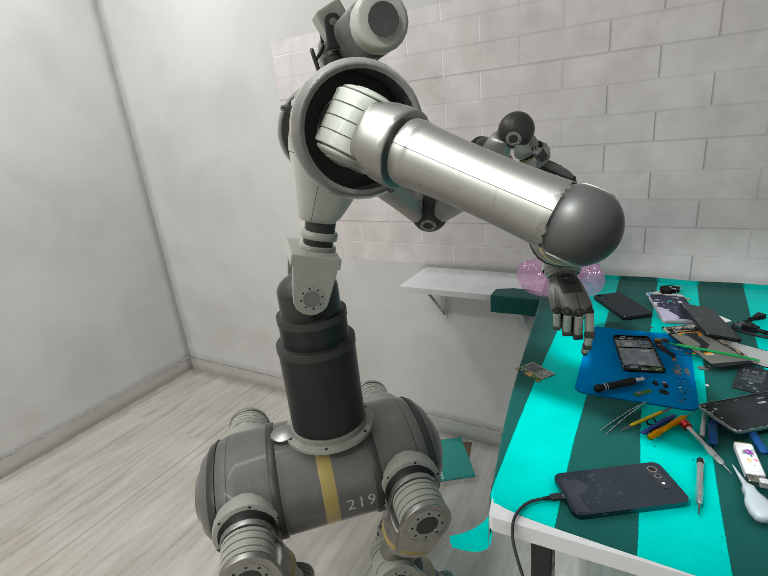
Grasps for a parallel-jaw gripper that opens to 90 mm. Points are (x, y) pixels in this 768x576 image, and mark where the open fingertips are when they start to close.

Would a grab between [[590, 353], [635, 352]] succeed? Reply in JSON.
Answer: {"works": false, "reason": "off_balance"}

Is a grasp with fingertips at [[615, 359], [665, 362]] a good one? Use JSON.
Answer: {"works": true}

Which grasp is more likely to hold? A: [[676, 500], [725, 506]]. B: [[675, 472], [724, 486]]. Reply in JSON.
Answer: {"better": "B", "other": "blocked"}

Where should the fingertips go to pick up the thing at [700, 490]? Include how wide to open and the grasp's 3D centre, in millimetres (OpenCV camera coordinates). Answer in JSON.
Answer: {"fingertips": [[686, 482], [710, 488]], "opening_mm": 26, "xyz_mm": [421, 264, 636]}

